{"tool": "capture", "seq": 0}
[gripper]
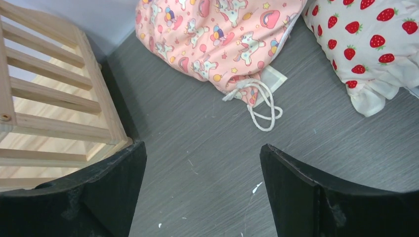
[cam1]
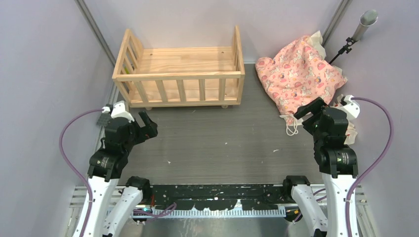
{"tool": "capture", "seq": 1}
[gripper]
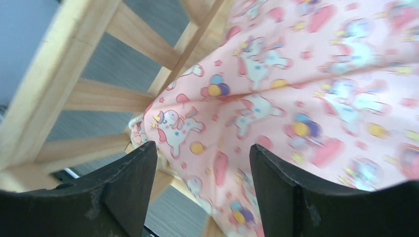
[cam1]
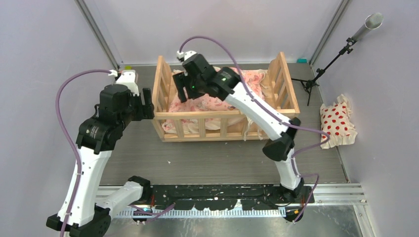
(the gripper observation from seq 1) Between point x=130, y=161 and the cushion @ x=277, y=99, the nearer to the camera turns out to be point x=130, y=161.
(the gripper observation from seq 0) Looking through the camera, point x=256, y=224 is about 381 millimetres away.
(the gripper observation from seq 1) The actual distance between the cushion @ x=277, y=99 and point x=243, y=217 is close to 128 millimetres.
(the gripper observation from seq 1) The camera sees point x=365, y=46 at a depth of 206 millimetres.
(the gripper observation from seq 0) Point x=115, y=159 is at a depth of 108 millimetres.
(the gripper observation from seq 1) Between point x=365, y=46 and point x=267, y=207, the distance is 196 millimetres.
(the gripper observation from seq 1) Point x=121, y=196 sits 88 millimetres from the camera.
